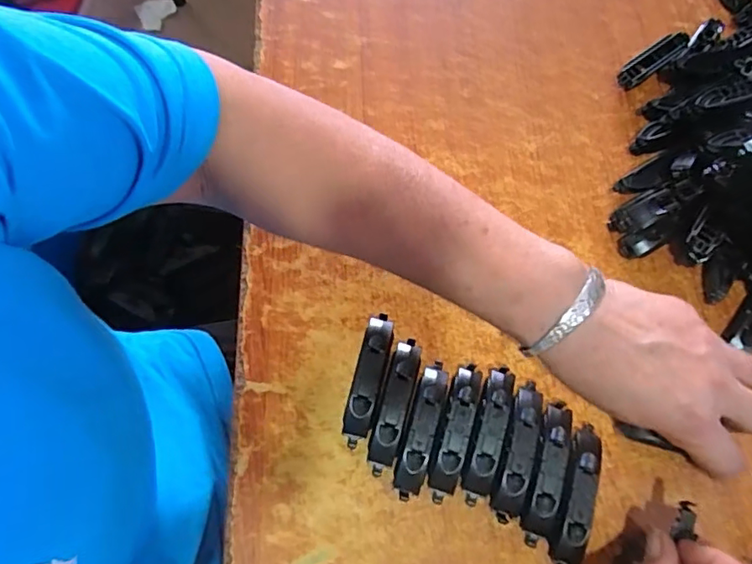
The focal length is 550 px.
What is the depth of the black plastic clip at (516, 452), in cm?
33.8
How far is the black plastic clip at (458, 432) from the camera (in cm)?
34.0
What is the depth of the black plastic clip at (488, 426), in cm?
34.1
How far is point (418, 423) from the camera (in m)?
0.330
